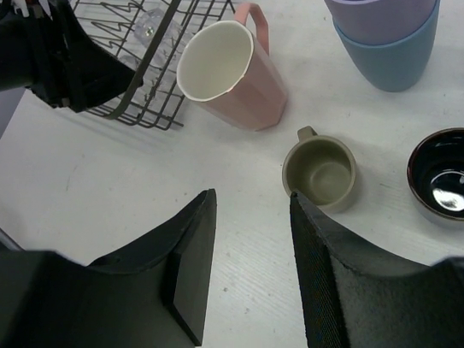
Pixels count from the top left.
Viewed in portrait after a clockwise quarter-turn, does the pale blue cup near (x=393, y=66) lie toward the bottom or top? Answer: bottom
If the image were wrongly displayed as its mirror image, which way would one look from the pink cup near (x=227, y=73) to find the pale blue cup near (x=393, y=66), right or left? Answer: left
